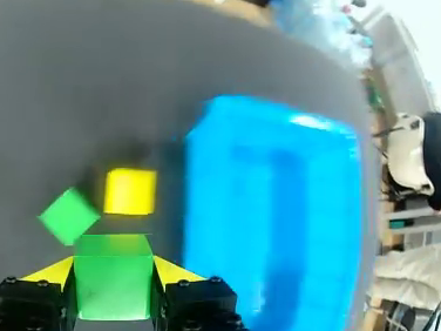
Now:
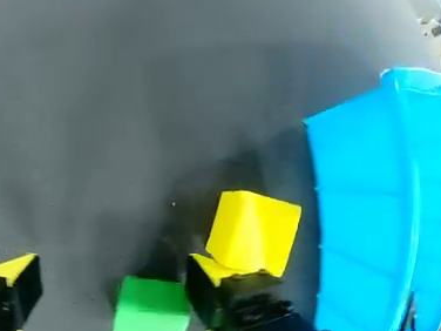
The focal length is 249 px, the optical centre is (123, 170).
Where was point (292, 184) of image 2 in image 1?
[164, 170]
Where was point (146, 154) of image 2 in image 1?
[82, 132]
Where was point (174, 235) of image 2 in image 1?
[85, 177]
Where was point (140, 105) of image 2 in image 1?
[87, 108]
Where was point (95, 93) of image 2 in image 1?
[67, 97]
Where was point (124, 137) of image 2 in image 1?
[74, 122]
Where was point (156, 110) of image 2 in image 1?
[94, 113]
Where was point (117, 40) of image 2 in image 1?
[88, 73]
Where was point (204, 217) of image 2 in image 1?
[104, 172]
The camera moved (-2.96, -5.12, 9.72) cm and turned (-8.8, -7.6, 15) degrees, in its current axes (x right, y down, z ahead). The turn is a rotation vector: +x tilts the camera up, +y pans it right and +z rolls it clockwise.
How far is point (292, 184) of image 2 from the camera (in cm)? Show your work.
Same point in image 1: (164, 170)
Lens distortion: too large to triangulate
Estimated depth ≈ 10.6 cm
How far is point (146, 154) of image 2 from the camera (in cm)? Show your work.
Same point in image 1: (82, 132)
Lens distortion: small
Corrected for the turn = (82, 132) rotated by (8.8, 7.6, -15) degrees = (101, 101)
Shift in y = 101 − 154 = -53 px
Pixels from centre = 101 − 170 = -69 px
Depth = (focal length × move down − pixels from centre × move ahead) ÷ shift = (249 × (-5.12) − (-69) × 9.72) ÷ (-53) = (-1274.88 − (-670.68)) ÷ (-53) = -604.2 ÷ (-53) = 11.4 cm
